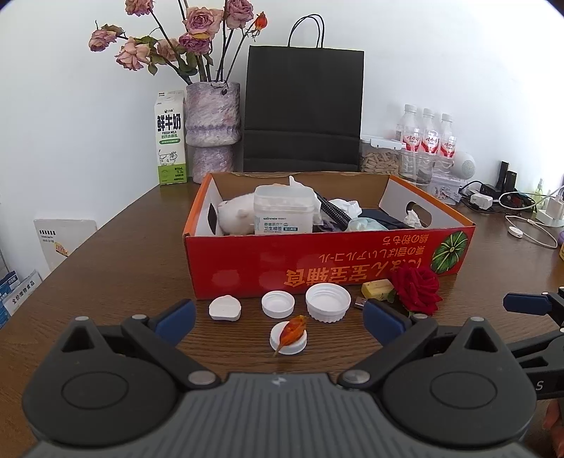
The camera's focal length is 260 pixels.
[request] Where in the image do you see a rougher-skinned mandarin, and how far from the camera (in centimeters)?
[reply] I don't see the rougher-skinned mandarin anywhere in the frame.
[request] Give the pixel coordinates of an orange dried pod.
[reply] (293, 330)
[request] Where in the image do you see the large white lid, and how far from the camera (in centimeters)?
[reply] (328, 302), 22.9 cm
